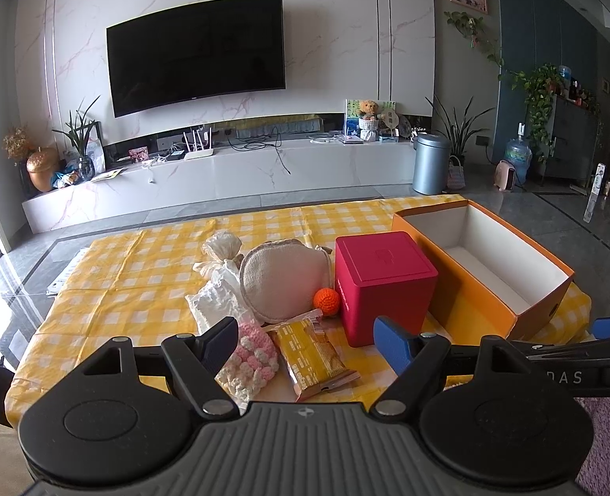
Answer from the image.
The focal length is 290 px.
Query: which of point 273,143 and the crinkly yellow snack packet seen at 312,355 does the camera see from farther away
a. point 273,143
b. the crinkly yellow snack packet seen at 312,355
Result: a.
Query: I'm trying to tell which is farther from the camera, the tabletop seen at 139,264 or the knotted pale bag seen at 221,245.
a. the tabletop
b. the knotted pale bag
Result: a.
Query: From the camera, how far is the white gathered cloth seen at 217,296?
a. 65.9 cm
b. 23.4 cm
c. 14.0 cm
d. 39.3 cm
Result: d.
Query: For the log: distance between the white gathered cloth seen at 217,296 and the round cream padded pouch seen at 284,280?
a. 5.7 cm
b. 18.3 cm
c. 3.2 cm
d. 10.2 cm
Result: d.
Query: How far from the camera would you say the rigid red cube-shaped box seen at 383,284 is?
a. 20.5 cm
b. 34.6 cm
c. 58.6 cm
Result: b.
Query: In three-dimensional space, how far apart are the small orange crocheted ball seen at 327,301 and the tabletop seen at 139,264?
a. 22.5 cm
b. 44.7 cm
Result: b.
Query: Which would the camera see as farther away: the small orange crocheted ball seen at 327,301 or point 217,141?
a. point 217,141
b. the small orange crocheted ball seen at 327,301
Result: a.
